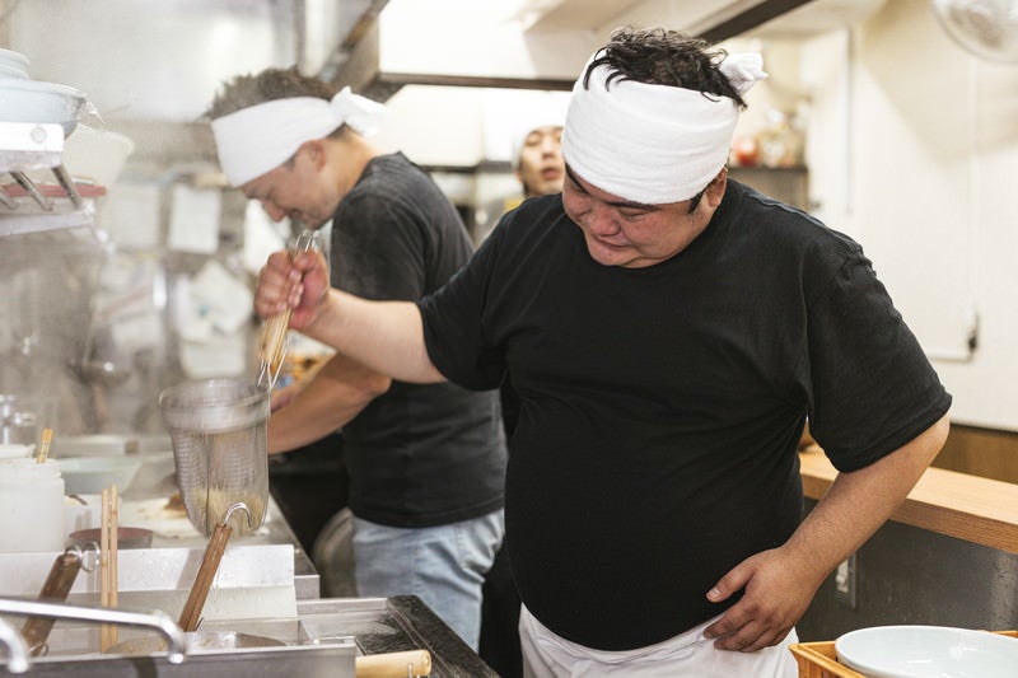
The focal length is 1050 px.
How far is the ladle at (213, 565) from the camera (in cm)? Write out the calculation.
Endpoints: (245, 503), (180, 627)
True span ~ 16.9 cm
Span in pixels = sqrt((245 - 180)**2 + (627 - 503)**2) = 140 px
Distance = focal length * true span / span in pixels = 1050 * 16.9 / 140 = 126.8 cm
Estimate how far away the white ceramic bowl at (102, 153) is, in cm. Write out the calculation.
Endpoints: (64, 144), (126, 163)
True span ~ 11.0 cm
Span in pixels = sqrt((126 - 64)**2 + (163 - 144)**2) = 65 px
Distance = focal length * true span / span in pixels = 1050 * 11.0 / 65 = 177.7 cm
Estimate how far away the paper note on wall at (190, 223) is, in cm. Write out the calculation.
Endpoints: (194, 187), (194, 253)
True span ~ 31.2 cm
Span in pixels = 253 - 187 = 66 px
Distance = focal length * true span / span in pixels = 1050 * 31.2 / 66 = 496.4 cm
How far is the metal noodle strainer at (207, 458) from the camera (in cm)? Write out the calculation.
Endpoints: (208, 379), (208, 537)
True span ~ 21.9 cm
Span in pixels = 537 - 379 = 158 px
Distance = focal length * true span / span in pixels = 1050 * 21.9 / 158 = 145.5 cm
